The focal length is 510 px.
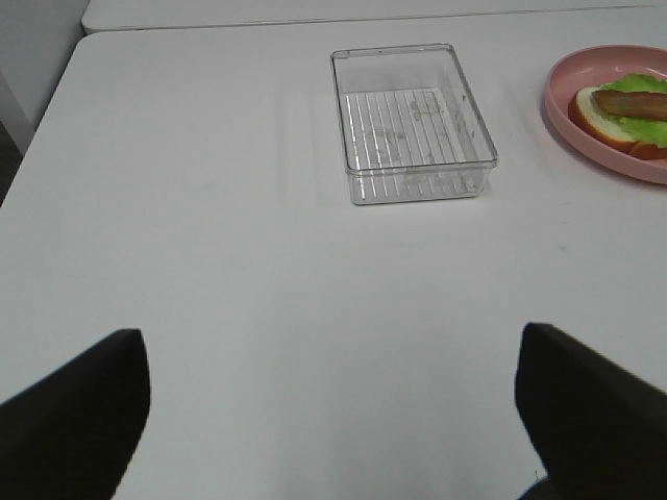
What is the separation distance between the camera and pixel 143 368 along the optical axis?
0.118 metres

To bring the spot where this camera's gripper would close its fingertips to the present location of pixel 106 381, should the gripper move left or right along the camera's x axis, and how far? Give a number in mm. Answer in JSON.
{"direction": "left", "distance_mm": 43}

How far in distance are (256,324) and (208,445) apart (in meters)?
0.092

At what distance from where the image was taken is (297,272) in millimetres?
432

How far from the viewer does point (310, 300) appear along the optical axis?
41.4cm

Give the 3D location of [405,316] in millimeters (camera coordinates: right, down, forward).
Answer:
(58, 70, 403)

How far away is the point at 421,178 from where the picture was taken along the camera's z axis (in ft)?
1.497

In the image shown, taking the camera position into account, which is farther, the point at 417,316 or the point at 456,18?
the point at 456,18

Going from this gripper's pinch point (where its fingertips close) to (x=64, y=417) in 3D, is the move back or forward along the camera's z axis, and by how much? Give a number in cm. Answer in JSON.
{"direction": "back", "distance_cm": 3.5}

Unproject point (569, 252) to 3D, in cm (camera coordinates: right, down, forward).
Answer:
(20.3, 2.2, 44.1)

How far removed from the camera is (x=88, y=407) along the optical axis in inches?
3.67

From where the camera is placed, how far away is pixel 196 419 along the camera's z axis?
35.4 cm

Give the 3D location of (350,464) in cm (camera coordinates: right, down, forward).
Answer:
(1.2, 15.3, 33.3)

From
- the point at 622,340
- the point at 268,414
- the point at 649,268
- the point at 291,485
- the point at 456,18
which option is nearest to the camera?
the point at 291,485

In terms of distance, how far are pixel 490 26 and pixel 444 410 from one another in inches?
20.66

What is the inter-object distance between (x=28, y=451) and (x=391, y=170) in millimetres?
392

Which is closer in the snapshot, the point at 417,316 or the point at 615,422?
the point at 615,422

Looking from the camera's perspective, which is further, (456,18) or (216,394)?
(456,18)

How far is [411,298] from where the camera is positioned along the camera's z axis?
414mm

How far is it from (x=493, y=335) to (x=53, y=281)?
0.357m

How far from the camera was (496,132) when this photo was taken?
0.545 m

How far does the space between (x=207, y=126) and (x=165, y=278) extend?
0.651 ft

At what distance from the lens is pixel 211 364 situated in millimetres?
380

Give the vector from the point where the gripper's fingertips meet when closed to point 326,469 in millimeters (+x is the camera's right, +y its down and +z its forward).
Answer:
(-3, 123, 211)

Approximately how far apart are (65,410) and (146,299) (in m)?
0.349

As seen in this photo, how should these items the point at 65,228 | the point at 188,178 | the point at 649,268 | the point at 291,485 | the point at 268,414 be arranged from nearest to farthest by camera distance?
the point at 291,485
the point at 268,414
the point at 649,268
the point at 65,228
the point at 188,178

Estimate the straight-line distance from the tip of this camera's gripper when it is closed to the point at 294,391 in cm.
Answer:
26.0
